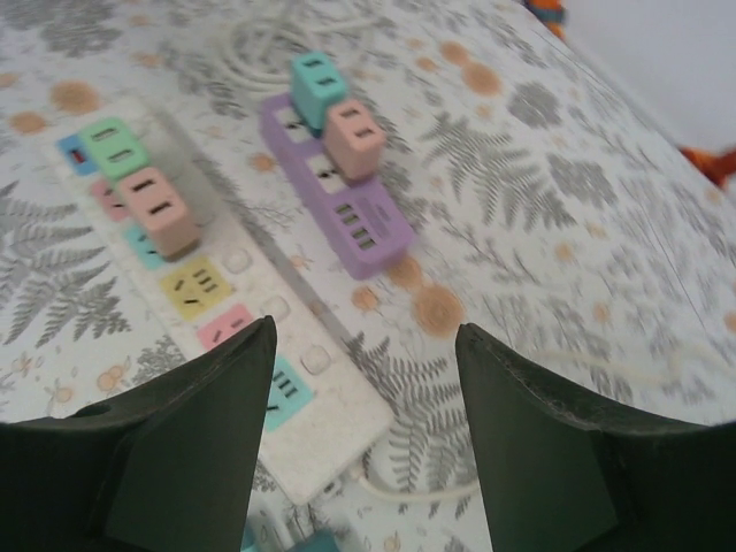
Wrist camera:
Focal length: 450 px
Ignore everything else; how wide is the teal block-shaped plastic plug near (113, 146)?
That'd be about 26 millimeters.
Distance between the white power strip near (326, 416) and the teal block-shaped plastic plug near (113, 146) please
I get 202 millimeters.
